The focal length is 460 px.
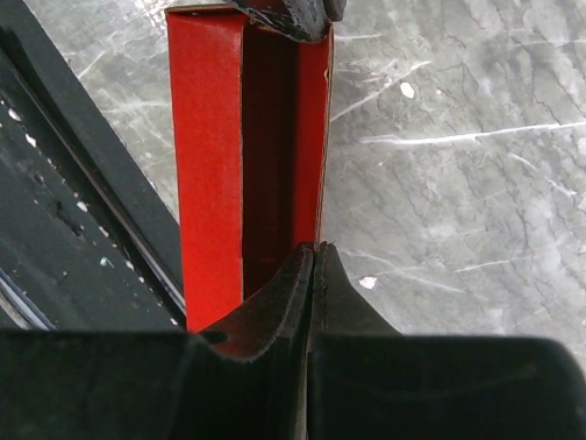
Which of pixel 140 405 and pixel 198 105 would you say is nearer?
pixel 140 405

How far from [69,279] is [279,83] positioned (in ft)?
0.604

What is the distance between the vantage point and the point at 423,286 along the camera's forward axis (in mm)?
256

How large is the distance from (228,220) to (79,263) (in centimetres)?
14.8

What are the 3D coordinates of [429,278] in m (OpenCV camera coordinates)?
(0.077, 0.033, 0.254)

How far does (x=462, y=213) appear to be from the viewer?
0.237 m

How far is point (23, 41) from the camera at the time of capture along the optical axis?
209 mm

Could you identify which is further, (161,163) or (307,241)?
(161,163)

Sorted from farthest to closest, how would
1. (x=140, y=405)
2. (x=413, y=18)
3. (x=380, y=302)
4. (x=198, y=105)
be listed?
(x=380, y=302) > (x=413, y=18) > (x=198, y=105) > (x=140, y=405)

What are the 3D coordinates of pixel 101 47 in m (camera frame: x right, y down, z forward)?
(-0.085, -0.077, 0.208)

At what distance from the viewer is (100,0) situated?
0.655ft

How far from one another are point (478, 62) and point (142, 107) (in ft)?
0.524

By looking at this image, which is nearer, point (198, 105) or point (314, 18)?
point (314, 18)

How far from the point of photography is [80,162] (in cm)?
23.2

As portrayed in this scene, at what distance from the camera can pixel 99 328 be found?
0.883ft

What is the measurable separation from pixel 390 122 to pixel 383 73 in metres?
0.024

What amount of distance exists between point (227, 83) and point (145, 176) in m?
0.124

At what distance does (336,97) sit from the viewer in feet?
0.703

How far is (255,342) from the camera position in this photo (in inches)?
2.90

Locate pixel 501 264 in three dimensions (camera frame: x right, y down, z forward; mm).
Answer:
(118, 25, 250)

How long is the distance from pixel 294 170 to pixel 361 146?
87 mm

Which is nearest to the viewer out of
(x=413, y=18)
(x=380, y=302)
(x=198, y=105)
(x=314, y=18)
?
(x=314, y=18)

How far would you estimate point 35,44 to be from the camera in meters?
0.210
